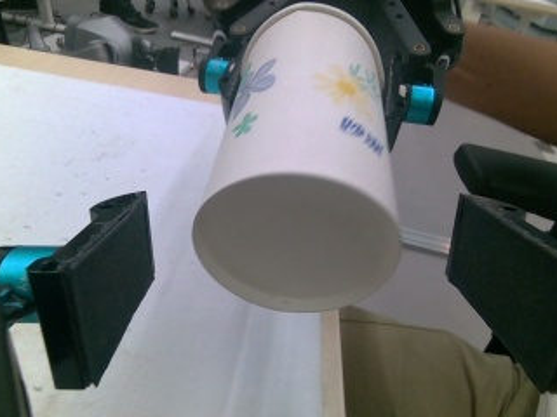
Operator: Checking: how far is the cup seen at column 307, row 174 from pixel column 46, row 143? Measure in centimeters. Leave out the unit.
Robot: 37
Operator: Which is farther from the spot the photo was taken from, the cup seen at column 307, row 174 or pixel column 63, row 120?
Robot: pixel column 63, row 120
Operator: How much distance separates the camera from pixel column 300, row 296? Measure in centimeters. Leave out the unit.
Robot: 11
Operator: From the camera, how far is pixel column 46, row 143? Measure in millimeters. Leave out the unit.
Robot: 361
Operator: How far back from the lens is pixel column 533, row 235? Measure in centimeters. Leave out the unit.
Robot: 8
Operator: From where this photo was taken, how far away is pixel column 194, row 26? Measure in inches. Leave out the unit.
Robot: 110
